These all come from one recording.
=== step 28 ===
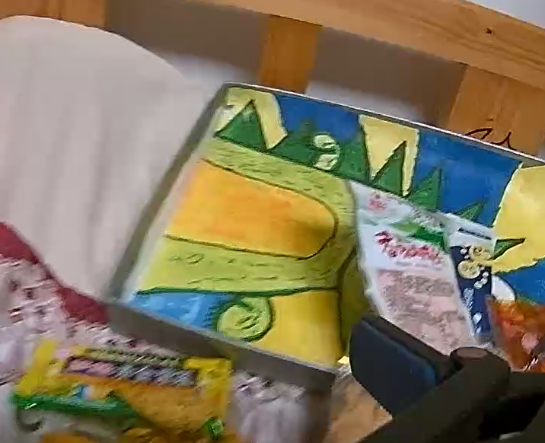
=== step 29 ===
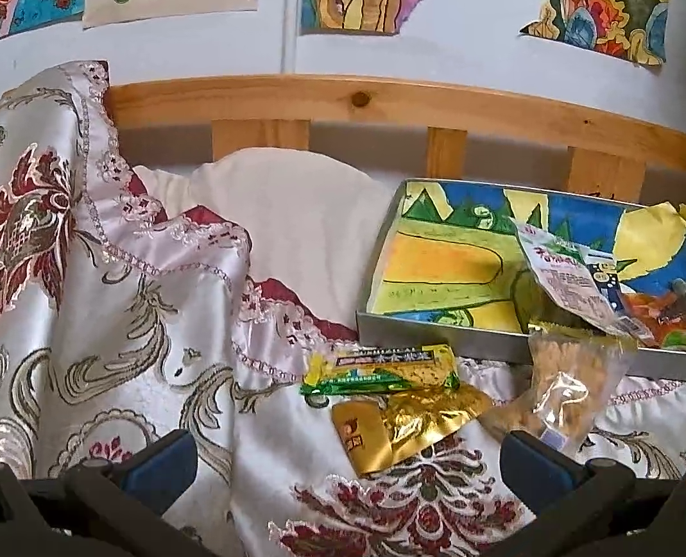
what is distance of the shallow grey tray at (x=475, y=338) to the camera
around 34.6 cm

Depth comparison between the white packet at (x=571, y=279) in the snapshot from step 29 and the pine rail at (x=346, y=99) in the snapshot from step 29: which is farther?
the pine rail

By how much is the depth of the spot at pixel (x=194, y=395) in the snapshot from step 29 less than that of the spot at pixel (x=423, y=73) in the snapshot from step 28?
24.4 cm

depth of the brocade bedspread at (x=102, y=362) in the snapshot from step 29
around 25.7 cm

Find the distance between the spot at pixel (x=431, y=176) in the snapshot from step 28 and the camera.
around 45.9 cm

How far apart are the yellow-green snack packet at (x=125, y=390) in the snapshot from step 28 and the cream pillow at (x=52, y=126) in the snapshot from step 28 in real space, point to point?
around 20.7 cm

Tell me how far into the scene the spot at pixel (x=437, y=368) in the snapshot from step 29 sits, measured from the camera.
around 31.5 cm

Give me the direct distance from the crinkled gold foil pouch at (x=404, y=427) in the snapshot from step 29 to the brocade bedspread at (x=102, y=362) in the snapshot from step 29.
around 18.7 cm

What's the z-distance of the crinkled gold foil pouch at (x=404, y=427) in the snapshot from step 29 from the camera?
around 27.6 cm

